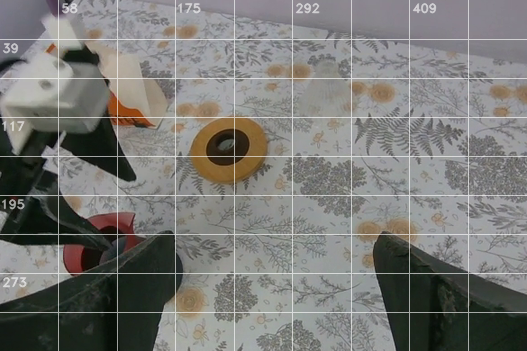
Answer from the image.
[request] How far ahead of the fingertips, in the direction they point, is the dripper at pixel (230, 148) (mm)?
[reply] ~319 millimetres
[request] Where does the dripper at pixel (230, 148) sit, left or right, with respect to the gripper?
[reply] left
